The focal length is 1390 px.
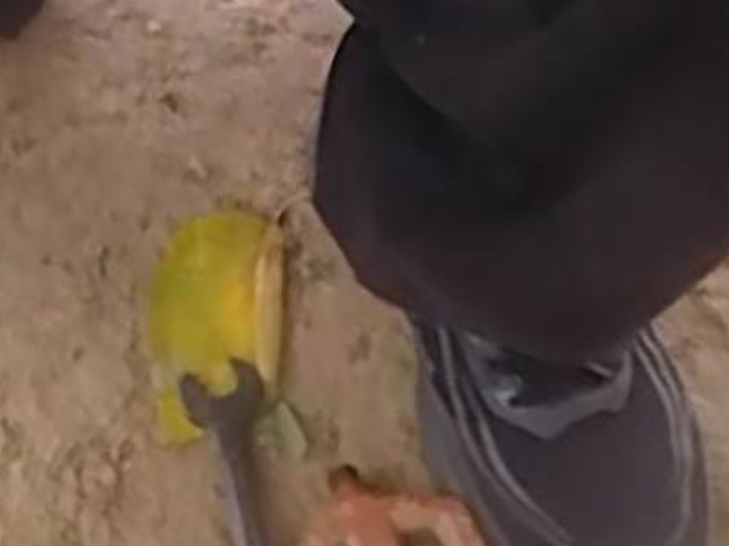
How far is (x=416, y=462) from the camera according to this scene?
1.902 ft

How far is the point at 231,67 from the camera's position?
0.677m

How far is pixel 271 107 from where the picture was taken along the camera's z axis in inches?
26.49

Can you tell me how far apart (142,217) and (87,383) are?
0.086m

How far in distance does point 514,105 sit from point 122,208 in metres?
0.384

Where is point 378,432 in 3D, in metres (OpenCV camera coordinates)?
(0.005, 0.067, 0.590)

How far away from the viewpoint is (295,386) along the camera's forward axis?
59.5 centimetres

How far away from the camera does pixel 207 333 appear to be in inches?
23.73

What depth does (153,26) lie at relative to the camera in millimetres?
679

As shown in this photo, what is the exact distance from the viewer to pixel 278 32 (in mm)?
694

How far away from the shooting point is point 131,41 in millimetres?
674

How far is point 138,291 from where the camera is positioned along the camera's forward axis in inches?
23.94

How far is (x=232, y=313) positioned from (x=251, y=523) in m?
0.098

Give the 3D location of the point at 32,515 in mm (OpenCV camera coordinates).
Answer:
(-133, 97, 547)

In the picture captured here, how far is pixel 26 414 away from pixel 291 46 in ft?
0.773

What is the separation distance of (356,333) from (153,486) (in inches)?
4.43

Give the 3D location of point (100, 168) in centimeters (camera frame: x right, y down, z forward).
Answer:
(-12.3, -4.9, 63.5)

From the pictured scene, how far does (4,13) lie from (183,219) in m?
0.139
